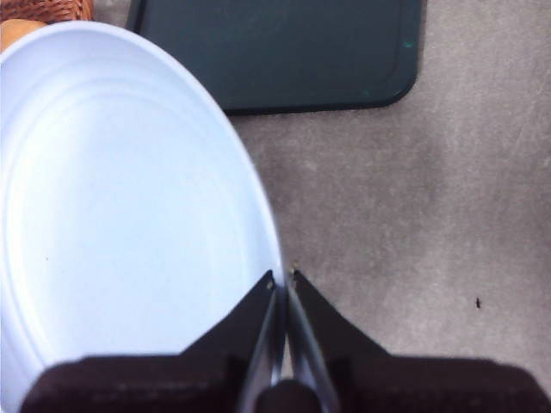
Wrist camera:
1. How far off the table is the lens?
It's 25.2 centimeters up.
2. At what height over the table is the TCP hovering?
The tips are 13.5 centimeters up.
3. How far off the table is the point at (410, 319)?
Its height is 0.0 centimeters.
